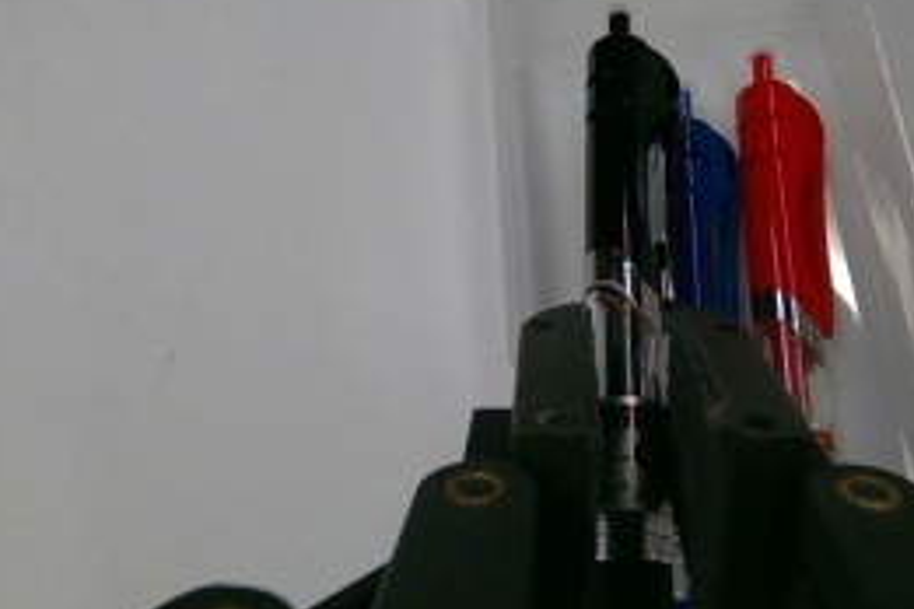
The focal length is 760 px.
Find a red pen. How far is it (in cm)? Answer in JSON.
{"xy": [782, 134], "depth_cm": 14.4}
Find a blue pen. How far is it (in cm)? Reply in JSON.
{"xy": [705, 180], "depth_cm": 14.3}
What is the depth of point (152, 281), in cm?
15.7
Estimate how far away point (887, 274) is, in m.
0.143
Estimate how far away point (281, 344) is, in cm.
15.0
